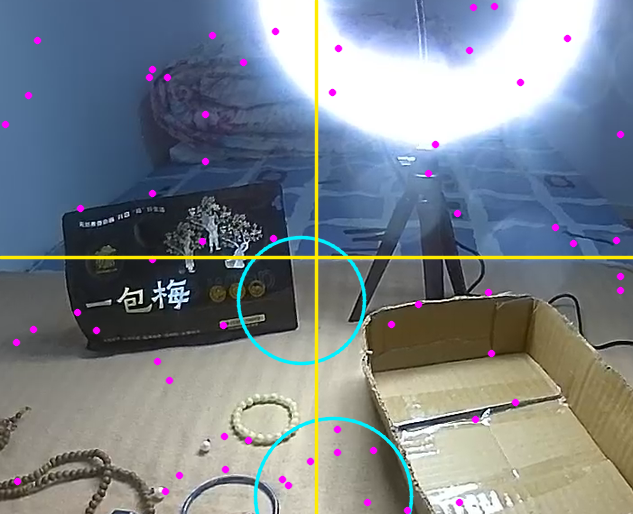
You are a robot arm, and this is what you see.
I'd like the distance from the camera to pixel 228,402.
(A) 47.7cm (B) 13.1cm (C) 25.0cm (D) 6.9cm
(A) 47.7cm
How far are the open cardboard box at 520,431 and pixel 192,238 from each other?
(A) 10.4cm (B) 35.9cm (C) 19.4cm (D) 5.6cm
(B) 35.9cm
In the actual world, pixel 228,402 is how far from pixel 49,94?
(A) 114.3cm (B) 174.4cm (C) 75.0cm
(C) 75.0cm
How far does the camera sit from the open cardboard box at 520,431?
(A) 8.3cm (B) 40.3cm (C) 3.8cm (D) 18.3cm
(B) 40.3cm
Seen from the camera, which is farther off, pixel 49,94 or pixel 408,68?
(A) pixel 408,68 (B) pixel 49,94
(B) pixel 49,94
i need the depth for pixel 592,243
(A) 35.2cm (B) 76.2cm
(B) 76.2cm
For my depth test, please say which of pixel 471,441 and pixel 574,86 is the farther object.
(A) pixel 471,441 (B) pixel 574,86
(B) pixel 574,86
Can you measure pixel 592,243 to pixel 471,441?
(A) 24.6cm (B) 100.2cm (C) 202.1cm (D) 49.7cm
(D) 49.7cm
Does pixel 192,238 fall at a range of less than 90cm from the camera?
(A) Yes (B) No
(A) Yes
